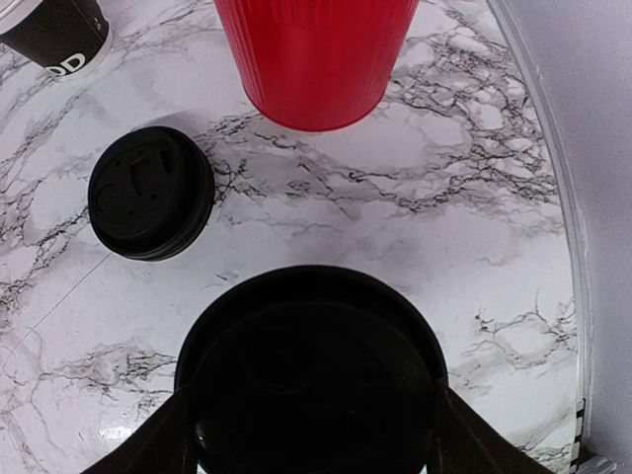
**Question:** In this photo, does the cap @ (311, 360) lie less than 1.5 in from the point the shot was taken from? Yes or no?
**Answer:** no

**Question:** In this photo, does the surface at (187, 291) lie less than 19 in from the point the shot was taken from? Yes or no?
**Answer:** yes

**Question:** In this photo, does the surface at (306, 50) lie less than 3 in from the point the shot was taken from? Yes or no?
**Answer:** no

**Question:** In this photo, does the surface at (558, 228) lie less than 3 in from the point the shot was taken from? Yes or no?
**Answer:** no

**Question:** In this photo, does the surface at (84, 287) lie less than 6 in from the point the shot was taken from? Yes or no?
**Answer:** no

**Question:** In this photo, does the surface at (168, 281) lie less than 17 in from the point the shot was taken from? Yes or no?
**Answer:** yes

